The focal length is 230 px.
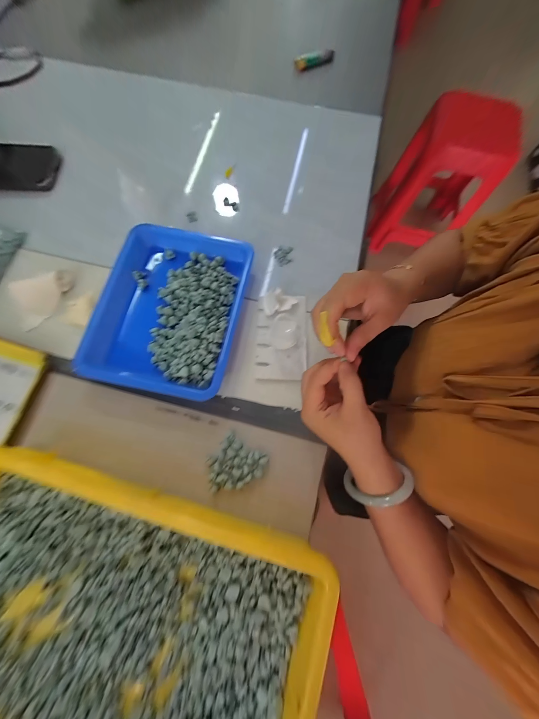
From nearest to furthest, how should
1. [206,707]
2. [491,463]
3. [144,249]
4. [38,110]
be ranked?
[491,463], [206,707], [144,249], [38,110]

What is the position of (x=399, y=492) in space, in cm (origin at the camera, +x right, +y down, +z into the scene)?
(12.4, 12.7, 21.8)

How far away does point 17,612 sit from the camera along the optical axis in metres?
0.223

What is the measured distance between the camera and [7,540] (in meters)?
0.227

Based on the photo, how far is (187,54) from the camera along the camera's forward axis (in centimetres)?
62.6

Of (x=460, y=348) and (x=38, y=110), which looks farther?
(x=38, y=110)

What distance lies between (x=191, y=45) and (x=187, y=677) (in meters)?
1.217

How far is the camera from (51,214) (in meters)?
0.355

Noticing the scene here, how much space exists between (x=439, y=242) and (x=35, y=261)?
554 millimetres

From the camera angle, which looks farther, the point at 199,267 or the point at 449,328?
the point at 199,267

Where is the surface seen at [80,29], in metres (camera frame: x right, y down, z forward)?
(-0.423, -0.739, 0.512)

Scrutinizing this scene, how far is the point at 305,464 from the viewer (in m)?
0.264

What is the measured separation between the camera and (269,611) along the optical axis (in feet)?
0.678

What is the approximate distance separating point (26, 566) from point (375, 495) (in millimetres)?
351

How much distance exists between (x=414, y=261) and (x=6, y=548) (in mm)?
558

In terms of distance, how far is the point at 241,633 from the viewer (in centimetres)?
20.2

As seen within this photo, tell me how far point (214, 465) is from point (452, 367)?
10.75 inches

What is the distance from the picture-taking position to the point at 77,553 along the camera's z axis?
0.232 meters

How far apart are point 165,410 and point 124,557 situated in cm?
14.7

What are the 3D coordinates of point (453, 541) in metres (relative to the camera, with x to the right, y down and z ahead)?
(0.178, 0.176, 0.221)

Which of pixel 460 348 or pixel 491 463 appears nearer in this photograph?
pixel 491 463

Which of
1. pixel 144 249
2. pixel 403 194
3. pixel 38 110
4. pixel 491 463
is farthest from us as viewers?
pixel 403 194

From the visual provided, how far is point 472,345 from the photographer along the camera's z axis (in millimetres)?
223
